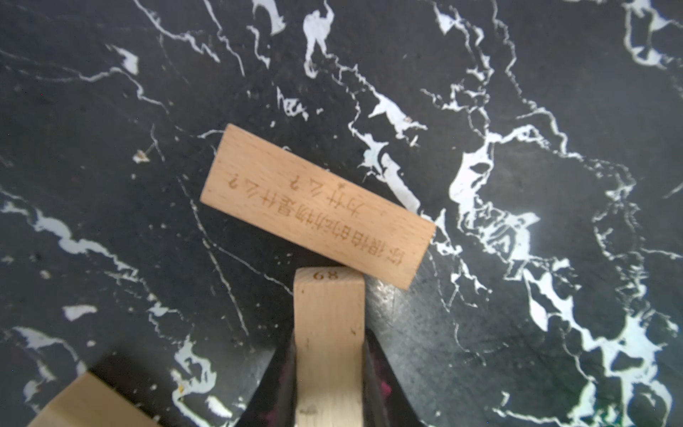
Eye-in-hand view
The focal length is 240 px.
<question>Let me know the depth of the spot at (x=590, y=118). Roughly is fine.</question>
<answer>9 centimetres.</answer>
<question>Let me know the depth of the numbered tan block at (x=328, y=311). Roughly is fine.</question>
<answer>8 centimetres.</answer>
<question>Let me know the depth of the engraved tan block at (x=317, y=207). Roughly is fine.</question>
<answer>8 centimetres.</answer>
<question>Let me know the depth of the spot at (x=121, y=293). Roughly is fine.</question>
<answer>9 centimetres.</answer>
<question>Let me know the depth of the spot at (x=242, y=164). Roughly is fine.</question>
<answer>7 centimetres.</answer>
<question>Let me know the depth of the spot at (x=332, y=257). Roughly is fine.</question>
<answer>8 centimetres.</answer>
